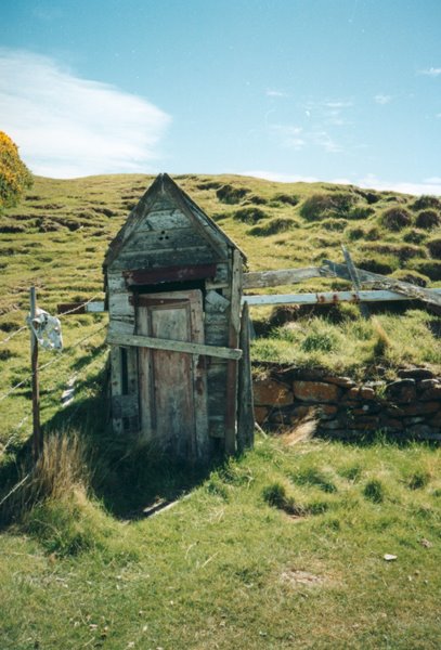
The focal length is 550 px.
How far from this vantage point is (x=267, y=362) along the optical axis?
9.75 m

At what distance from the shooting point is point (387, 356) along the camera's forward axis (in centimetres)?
967

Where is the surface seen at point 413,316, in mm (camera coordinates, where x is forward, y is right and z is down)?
(12164, 4231, -178)

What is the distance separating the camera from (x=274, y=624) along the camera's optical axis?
480cm

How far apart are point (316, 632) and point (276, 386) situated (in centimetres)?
494

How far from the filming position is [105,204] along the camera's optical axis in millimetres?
31016

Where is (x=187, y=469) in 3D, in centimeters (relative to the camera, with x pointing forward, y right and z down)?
(818, -48, 213)

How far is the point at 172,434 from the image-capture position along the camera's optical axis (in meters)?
8.62

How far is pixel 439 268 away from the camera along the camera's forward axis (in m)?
15.4

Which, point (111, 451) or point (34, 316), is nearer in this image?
point (34, 316)

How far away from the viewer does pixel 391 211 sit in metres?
19.0

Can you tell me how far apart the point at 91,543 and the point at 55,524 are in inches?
18.4

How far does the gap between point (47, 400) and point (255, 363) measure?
12.3ft

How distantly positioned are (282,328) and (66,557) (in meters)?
6.79

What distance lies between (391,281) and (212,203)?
18.7 m

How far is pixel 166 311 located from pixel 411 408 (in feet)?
13.9

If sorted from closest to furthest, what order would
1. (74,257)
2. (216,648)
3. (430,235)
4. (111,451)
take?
1. (216,648)
2. (111,451)
3. (430,235)
4. (74,257)

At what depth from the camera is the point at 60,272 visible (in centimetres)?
1897

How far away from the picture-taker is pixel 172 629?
4754 millimetres

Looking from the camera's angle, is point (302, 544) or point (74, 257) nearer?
point (302, 544)

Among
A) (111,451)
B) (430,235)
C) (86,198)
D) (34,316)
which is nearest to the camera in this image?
(34,316)

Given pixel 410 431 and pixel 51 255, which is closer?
pixel 410 431

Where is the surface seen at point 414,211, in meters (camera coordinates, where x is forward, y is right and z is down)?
(19.59, 6.85, -4.00)
